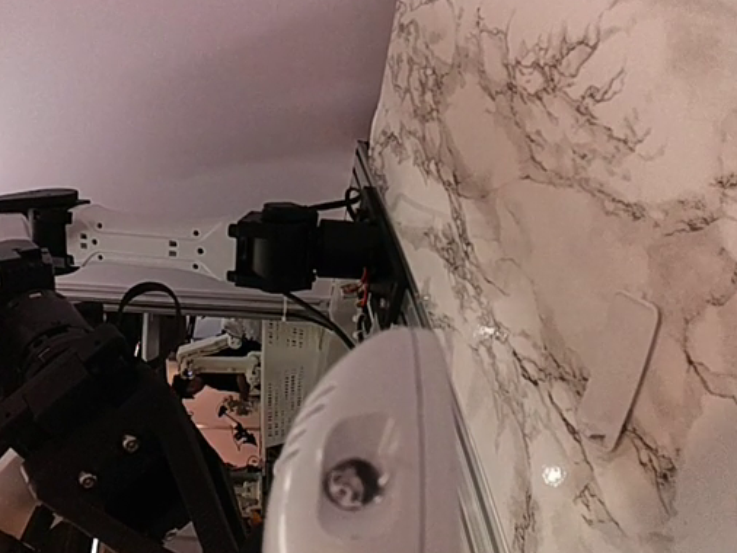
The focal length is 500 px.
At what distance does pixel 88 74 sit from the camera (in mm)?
550

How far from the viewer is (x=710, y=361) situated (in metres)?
0.134

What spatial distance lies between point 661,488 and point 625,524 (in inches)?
0.96

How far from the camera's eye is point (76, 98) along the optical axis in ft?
1.857

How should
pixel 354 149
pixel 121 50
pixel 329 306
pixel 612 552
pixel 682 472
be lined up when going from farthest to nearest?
1. pixel 329 306
2. pixel 354 149
3. pixel 121 50
4. pixel 612 552
5. pixel 682 472

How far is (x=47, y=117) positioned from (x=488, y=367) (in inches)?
25.49

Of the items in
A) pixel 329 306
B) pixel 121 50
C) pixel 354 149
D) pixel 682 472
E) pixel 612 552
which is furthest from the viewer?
pixel 329 306

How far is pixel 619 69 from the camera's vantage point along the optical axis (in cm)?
17.9

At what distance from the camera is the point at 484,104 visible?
1.004 ft

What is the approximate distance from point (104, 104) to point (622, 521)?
2.283 ft

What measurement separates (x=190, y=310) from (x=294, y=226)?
0.415 m

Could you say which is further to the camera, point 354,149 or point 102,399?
point 354,149

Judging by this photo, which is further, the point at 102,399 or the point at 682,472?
the point at 102,399

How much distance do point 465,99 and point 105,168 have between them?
0.534m

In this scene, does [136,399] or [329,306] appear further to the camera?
[329,306]

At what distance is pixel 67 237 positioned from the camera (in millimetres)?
459

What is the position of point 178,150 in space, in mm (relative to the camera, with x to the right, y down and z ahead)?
(-260, -176, 644)

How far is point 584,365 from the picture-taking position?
0.199 metres

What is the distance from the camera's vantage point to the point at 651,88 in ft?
0.530

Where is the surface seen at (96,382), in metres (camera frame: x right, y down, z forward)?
(-0.098, 0.038, 0.160)

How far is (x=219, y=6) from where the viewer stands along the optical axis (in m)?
0.537

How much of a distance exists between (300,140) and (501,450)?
520mm

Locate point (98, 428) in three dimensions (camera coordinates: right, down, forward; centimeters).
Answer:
(-9.6, 5.5, 15.6)
